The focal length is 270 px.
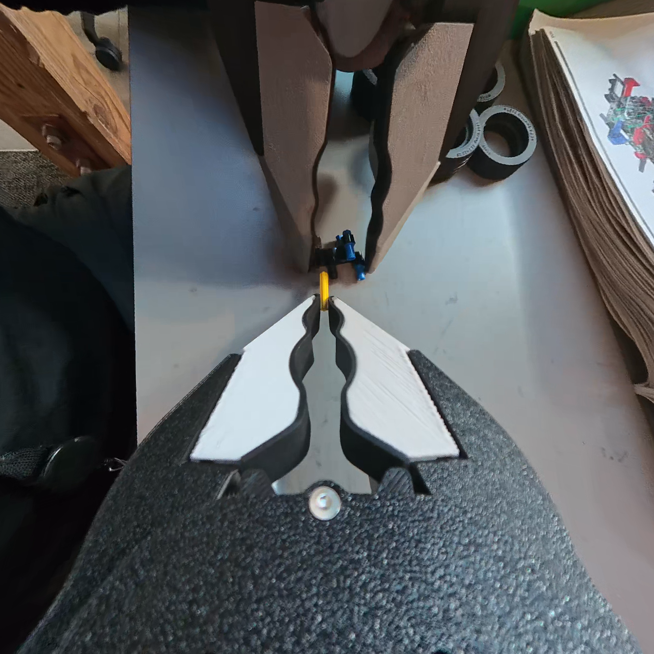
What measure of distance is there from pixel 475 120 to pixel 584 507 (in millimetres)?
240

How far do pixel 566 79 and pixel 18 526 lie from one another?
0.404m

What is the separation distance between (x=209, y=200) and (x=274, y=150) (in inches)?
2.87

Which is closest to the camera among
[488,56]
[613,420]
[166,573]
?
[166,573]

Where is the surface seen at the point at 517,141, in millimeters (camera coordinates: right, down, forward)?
(127, -123, 182)

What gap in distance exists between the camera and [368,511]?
0.165 feet

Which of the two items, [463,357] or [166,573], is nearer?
[166,573]

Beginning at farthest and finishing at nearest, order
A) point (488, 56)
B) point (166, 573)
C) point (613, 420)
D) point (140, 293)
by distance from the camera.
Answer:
point (613, 420)
point (140, 293)
point (488, 56)
point (166, 573)

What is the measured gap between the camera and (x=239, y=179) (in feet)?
0.543

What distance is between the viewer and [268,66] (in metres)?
0.092

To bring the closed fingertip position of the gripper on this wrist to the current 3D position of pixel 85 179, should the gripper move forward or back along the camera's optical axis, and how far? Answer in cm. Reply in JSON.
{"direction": "forward", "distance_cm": 14.3}

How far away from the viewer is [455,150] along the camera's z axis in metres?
0.159

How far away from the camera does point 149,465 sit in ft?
0.201

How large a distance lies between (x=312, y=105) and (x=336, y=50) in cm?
3.0

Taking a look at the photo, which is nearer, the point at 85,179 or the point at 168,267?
the point at 168,267

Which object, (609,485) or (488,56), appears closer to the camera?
(488,56)

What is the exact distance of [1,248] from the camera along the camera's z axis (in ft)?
0.532

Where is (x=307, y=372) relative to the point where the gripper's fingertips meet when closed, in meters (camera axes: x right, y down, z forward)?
(-0.011, 0.040, 0.004)

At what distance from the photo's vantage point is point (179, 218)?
159 mm

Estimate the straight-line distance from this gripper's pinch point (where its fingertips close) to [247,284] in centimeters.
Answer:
4.7

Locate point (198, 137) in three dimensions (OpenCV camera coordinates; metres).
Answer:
(-0.077, -0.114, 0.166)

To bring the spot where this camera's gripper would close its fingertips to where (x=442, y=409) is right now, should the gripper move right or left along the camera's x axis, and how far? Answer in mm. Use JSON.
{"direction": "right", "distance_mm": 32}

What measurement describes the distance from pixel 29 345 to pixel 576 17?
43.3cm

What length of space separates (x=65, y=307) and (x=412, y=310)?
0.742ft

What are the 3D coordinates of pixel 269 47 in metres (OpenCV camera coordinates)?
(-0.018, -0.090, 0.089)

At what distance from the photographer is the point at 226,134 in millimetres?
168

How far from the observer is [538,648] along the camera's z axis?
37 mm
